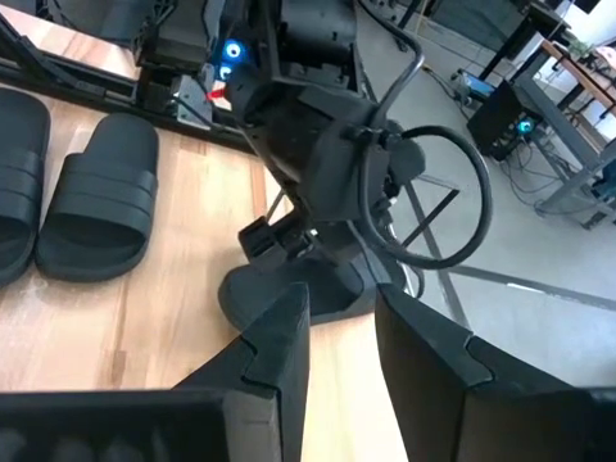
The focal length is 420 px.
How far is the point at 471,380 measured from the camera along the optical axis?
0.200 ft

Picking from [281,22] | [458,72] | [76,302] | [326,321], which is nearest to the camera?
[281,22]

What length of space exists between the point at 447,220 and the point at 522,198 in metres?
1.071

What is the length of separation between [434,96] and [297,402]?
4023 mm

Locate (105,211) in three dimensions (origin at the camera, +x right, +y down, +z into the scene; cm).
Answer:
(-20.1, -2.0, 41.6)

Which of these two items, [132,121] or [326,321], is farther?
[132,121]

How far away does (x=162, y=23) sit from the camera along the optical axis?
0.483 metres

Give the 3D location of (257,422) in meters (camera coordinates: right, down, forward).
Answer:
(-0.005, 0.018, 0.040)

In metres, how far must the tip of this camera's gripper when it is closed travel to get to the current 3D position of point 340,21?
0.236

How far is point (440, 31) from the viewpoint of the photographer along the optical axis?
4737 mm

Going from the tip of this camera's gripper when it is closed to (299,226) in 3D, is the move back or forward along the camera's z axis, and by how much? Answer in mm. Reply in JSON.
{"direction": "forward", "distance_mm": 266}

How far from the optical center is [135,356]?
1.282ft

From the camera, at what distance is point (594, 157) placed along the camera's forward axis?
281.4 cm

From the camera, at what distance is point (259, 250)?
37.7 centimetres

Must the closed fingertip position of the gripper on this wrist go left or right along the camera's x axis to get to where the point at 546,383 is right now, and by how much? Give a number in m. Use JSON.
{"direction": "right", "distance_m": 0.023}

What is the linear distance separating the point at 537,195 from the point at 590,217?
1.660ft

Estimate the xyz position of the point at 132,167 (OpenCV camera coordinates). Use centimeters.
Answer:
(-19.7, -7.2, 47.1)

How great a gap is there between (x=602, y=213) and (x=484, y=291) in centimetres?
182.6

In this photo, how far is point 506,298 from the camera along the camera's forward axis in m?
2.242

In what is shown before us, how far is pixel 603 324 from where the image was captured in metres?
2.490

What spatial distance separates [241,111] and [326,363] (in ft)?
0.852

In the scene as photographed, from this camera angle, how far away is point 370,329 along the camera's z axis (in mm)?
477

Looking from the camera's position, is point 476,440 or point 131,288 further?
point 131,288

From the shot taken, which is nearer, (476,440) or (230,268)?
(476,440)

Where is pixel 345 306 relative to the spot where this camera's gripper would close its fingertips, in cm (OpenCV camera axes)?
(3.0, 6.6, 35.7)

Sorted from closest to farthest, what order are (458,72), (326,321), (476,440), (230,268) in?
(476,440), (326,321), (230,268), (458,72)

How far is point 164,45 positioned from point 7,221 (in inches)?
10.63
